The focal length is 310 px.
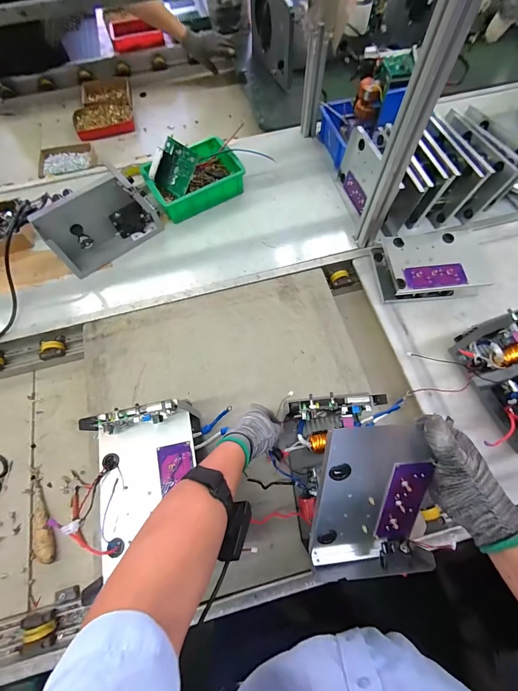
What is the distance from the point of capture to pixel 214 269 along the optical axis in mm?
788

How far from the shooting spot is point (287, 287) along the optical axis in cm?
75.8

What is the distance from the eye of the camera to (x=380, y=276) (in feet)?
2.488

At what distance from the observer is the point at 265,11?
96.1cm

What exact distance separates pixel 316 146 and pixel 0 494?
47.44 inches

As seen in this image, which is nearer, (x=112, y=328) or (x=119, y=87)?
(x=112, y=328)

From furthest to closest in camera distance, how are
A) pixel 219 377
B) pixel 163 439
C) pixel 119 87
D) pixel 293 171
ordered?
pixel 119 87
pixel 293 171
pixel 219 377
pixel 163 439

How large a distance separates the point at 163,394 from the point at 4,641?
1.641 feet

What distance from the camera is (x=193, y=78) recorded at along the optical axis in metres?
1.187

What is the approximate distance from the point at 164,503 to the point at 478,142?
39.95 inches

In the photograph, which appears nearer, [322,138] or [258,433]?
[258,433]

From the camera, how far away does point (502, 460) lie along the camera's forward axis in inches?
23.50

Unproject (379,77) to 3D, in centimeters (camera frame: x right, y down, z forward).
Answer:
(29.7, -66.2, 76.5)

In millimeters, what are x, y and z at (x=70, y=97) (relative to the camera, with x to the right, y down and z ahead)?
(-720, -950, 1184)

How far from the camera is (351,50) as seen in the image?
108.4 centimetres

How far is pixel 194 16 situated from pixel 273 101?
0.552 m

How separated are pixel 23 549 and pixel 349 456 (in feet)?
2.277

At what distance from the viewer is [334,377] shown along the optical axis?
0.671 m

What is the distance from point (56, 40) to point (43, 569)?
1.633m

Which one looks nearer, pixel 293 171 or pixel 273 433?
pixel 273 433

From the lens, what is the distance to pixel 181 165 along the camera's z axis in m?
0.795

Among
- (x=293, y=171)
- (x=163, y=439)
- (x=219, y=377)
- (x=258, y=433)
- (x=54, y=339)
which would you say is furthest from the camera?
(x=293, y=171)

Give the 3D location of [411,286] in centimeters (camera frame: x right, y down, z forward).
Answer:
(33.5, -13.0, 68.1)
